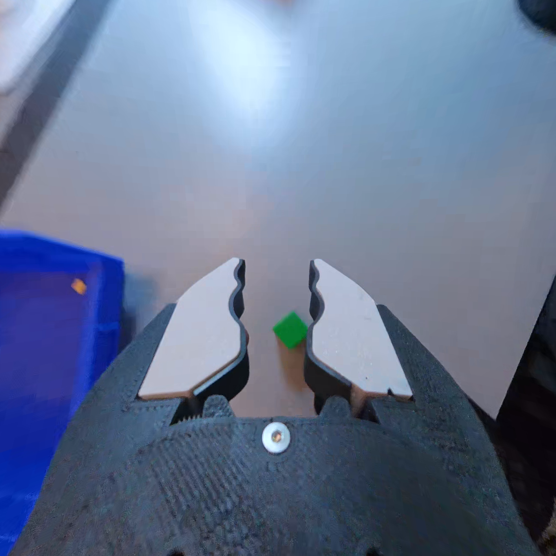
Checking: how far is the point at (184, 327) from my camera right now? About 8.2 cm
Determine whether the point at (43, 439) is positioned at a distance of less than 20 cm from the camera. No
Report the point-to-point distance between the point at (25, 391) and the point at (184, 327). About 30.4 cm
